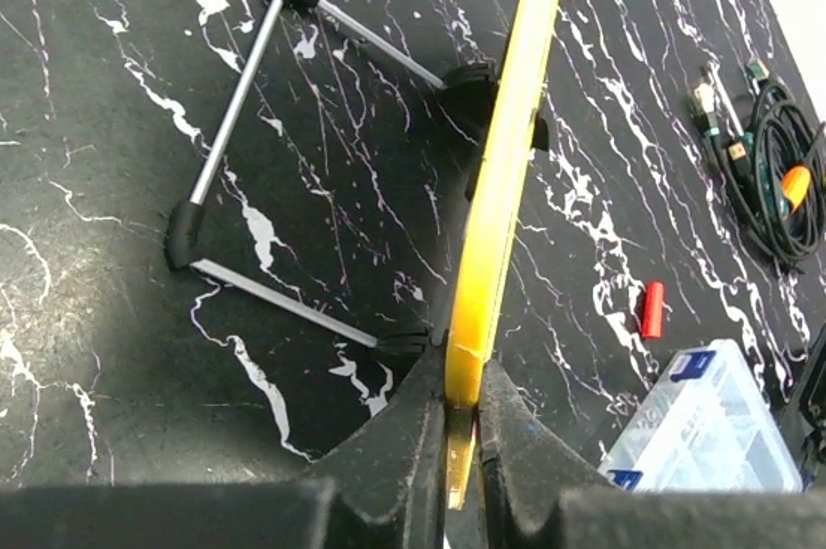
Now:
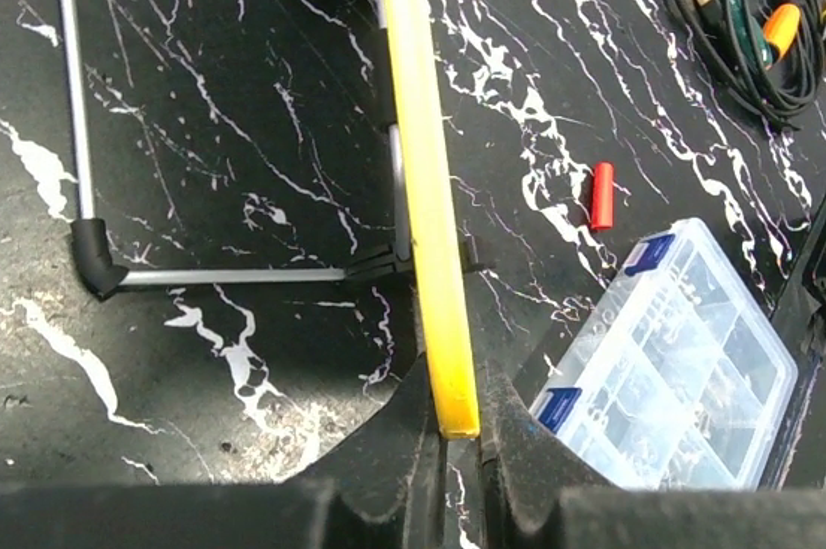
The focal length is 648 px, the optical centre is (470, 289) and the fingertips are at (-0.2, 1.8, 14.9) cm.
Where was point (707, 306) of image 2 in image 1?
[733, 417]
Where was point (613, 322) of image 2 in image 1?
[662, 420]
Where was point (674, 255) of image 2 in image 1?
[714, 369]
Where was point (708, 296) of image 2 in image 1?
[734, 408]
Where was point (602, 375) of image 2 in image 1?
[658, 464]
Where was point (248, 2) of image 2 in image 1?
[413, 118]
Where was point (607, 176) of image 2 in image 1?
[658, 294]
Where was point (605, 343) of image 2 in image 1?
[657, 438]
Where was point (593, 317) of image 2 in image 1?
[639, 413]
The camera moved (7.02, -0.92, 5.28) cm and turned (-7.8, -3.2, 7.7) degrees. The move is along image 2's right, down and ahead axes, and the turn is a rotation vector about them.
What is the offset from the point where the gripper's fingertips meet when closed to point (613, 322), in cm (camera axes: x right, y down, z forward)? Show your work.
In image 1: (662, 420)
Lens distortion: small
Without the rotation = (662, 420) rotated by (7.8, 3.2, -7.7) degrees = (709, 303)
Parallax in x = 709 - 613 = 96 px
Pixels from centre = 709 - 470 = 239 px
Depth = (focal length · move right - pixels from centre · move ahead) / parallax = (648 · 7.02 - 239 · 5.28) / 96 = (4548.96 - 1261.92) / 96 = 3287.04 / 96 = 34.2 cm
Right of the camera = (x - centre x) · depth / focal length = (613 - 470) · 34.2 / 648 = 7.5 cm
Down from the camera = (y - centre y) · depth / focal length = (322 - 289) · 34.2 / 648 = 1.7 cm
From the fingertips = (right, down, depth) - fingertips = (7.5, 1.7, 34.2) - (-0.2, 1.8, 14.9) = (7.7, -0.1, 19.3) cm
Is that point where the fingertips would close? no
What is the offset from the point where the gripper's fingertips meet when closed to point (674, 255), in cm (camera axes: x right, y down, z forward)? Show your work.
In image 1: (714, 369)
Lens distortion: small
Without the rotation = (714, 369) rotated by (7.8, 3.2, -7.7) degrees = (758, 245)
Parallax in x = 758 - 674 = 84 px
Pixels from centre = 758 - 470 = 288 px
Depth = (focal length · move right - pixels from centre · move ahead) / parallax = (648 · 7.02 - 288 · 5.28) / 84 = (4548.96 - 1520.64) / 84 = 3028.32 / 84 = 36.1 cm
Right of the camera = (x - centre x) · depth / focal length = (674 - 470) · 36.1 / 648 = 11.4 cm
Down from the camera = (y - centre y) · depth / focal length = (255 - 289) · 36.1 / 648 = -1.9 cm
From the fingertips = (right, down, depth) - fingertips = (11.4, -1.9, 36.1) - (-0.2, 1.8, 14.9) = (11.6, -3.7, 21.2) cm
Is that point where the fingertips would close? no
